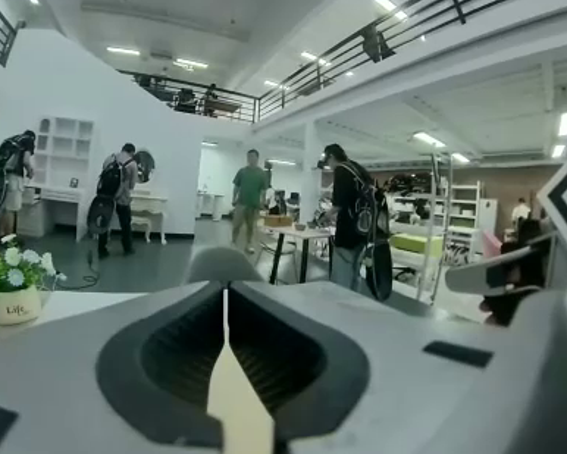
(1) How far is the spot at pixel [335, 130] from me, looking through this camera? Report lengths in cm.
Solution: 473.7 centimetres
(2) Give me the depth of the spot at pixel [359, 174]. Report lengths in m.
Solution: 1.669 metres
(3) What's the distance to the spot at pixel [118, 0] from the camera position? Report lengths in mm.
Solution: 2864 millimetres
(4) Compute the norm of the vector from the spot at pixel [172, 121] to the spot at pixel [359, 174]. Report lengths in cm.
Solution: 333.2 centimetres
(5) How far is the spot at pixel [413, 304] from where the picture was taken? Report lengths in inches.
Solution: 100.6 inches
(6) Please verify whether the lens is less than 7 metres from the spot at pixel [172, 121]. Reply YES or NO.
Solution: YES
